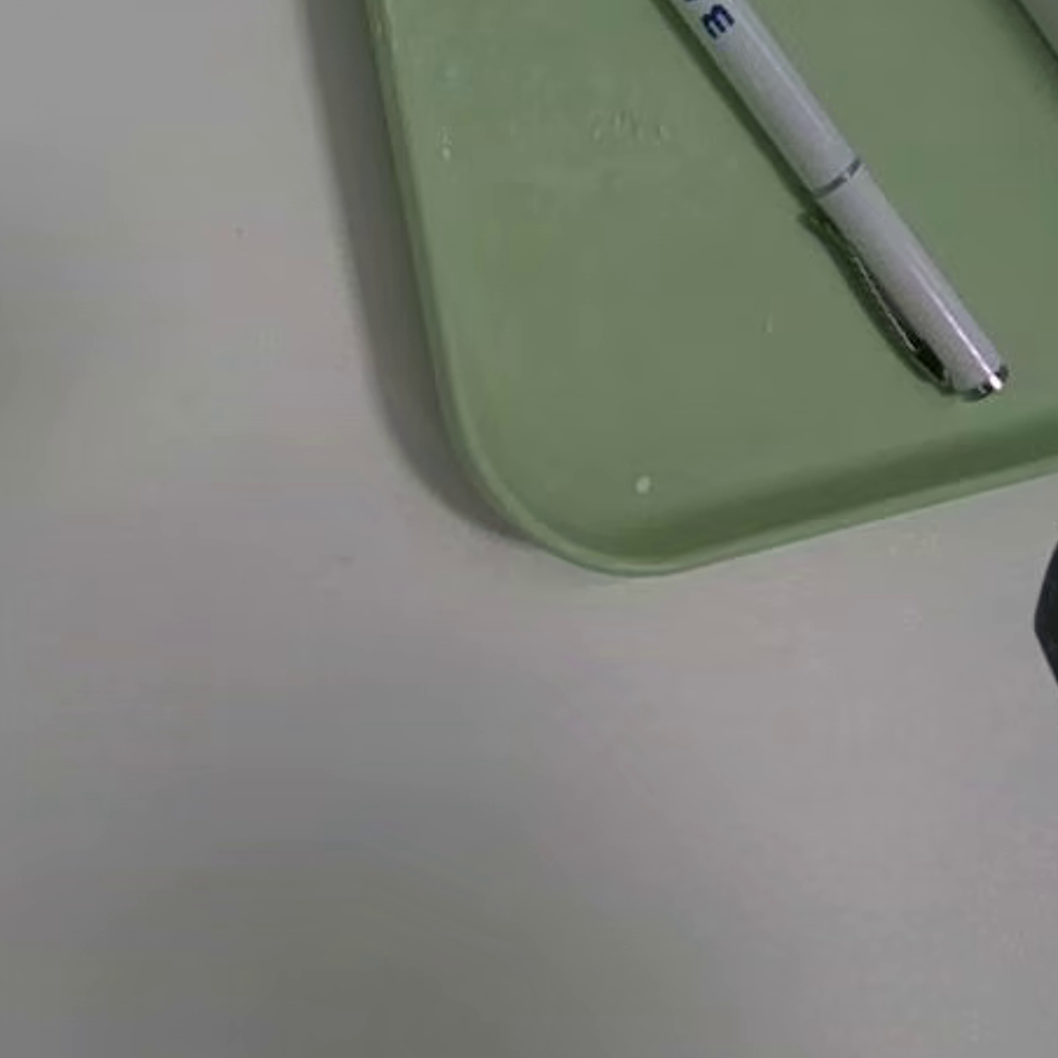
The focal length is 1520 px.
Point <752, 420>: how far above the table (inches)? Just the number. 0.0
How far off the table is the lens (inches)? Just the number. 9.1
